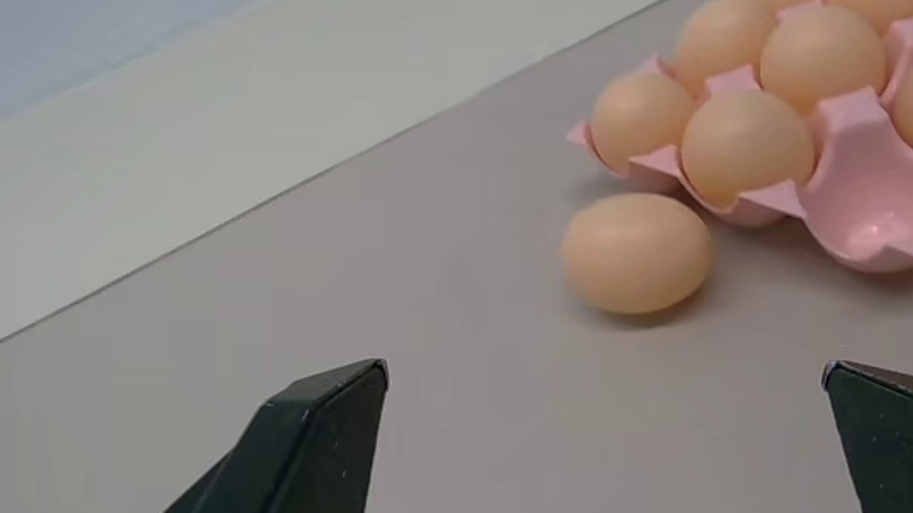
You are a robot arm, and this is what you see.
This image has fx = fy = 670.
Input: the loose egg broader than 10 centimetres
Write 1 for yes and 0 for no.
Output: 0
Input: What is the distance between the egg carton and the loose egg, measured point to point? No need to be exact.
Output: My estimate is 8 centimetres.
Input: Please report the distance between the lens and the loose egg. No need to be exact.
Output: Maybe 21 centimetres.
